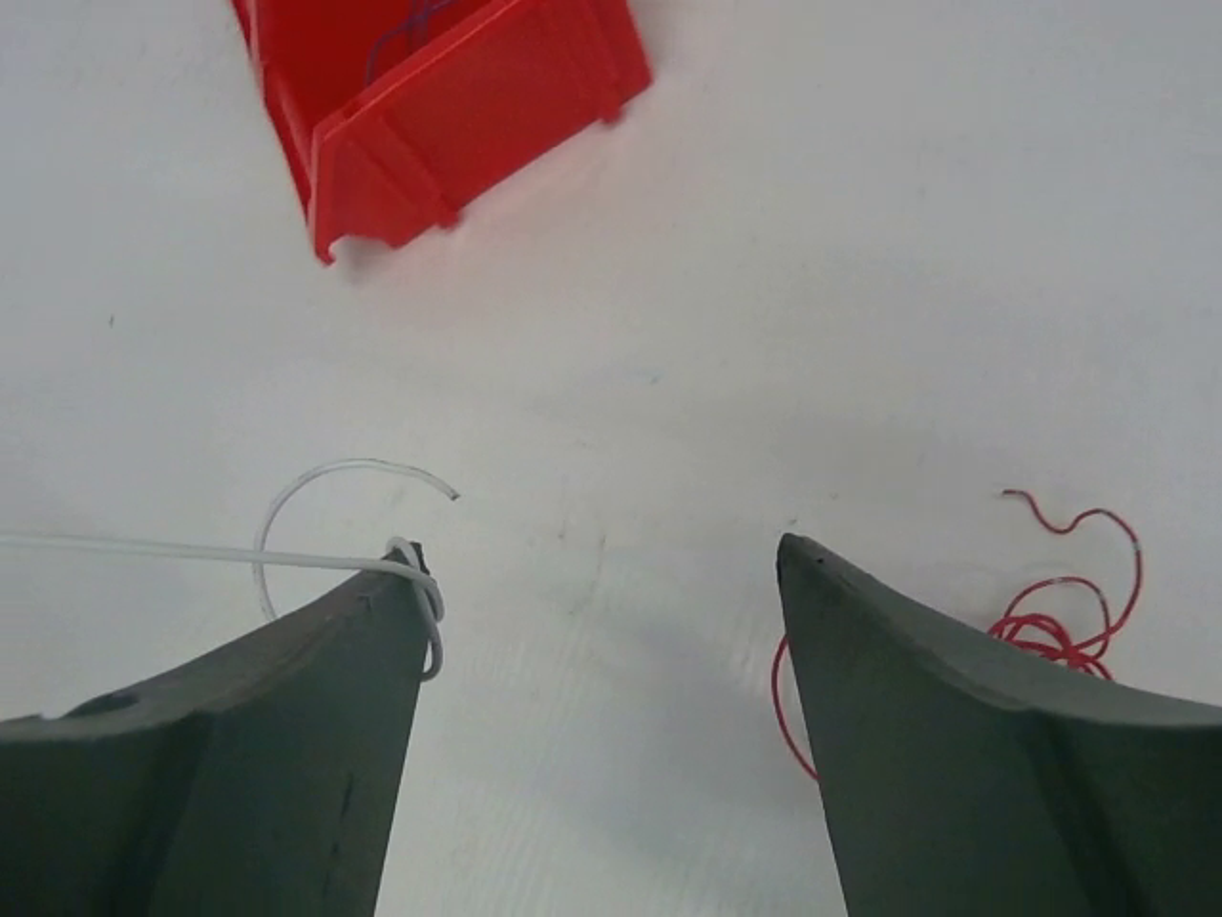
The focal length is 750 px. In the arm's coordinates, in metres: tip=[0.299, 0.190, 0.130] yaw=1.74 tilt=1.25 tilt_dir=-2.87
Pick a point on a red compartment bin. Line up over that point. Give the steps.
Red compartment bin: at (405, 104)
Where the gripper would land: (718, 632)
Offset right in the picture ≈ -0.096 m
Offset up in the picture ≈ 0.196 m
Picture right, in the arm's axes = (cos(yaw), sin(yaw)) = (cos(1.74), sin(1.74)) = (-0.168, 0.986)
Picture up, in the arm's axes = (-sin(yaw), cos(yaw)) = (-0.986, -0.168)
Move = offset right × picture right + offset up × picture up = -0.096 × (-0.168, 0.986) + 0.196 × (-0.986, -0.168) = (-0.177, -0.128) m
Goal = tip + move = (0.299, 0.190) + (-0.177, -0.128) = (0.122, 0.062) m
Distance to move = √((-0.177)² + (-0.128)²) = 0.218 m
Lined up before the move (within 0.02 m)? 0.218 ≥ 0.02, so no
